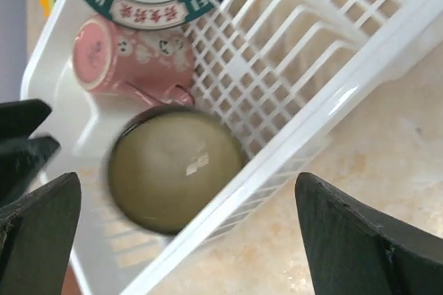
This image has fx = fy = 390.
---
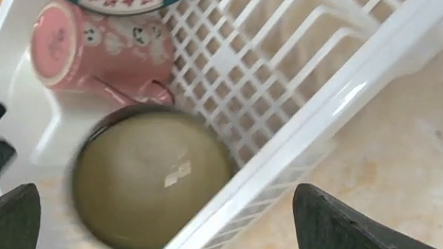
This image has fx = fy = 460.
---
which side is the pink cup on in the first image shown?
left
